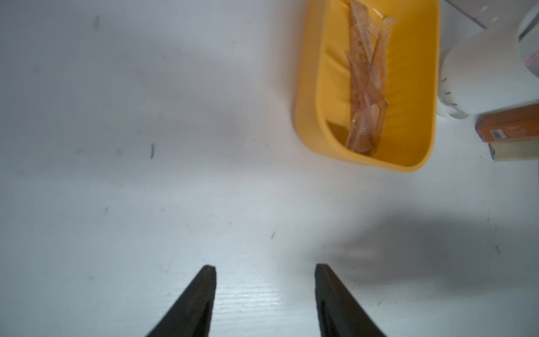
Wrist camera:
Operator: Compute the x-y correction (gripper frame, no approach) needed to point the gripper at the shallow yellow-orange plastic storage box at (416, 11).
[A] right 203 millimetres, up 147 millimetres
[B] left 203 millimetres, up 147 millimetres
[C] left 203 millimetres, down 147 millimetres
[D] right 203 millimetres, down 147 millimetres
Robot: [A]
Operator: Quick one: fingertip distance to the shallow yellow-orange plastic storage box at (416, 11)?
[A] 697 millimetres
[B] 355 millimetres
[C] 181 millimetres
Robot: [B]
